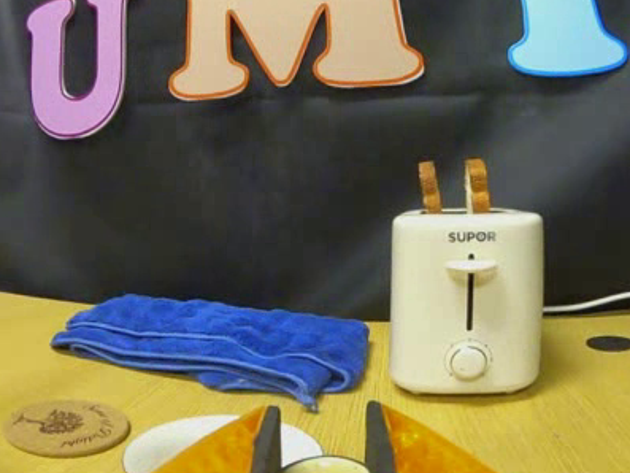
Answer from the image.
**Depth estimate for the spot at <83, 130>, please. Use centimetres. Use a full sentence.**
From the viewpoint of this photo, the spot at <83, 130> is 78.2cm away.

**Depth estimate for the spot at <459, 418>, please. Use centimetres. Use a full sentence.**
From the viewpoint of this photo, the spot at <459, 418> is 37.0cm away.

**Depth estimate for the spot at <356, 124>, please. Use centimetres. Use a full sentence.**
From the viewpoint of this photo, the spot at <356, 124> is 71.1cm away.

**Depth estimate for the spot at <21, 462>, please. Use centimetres. Use a full sentence.**
From the viewpoint of this photo, the spot at <21, 462> is 26.8cm away.

**Depth estimate for the spot at <275, 346>, please. Use centimetres. Use a full sentence.**
From the viewpoint of this photo, the spot at <275, 346> is 49.6cm away.

**Depth estimate for the spot at <149, 411>, please. Use centimetres. Use a full sentence.**
From the viewpoint of this photo, the spot at <149, 411> is 37.9cm away.

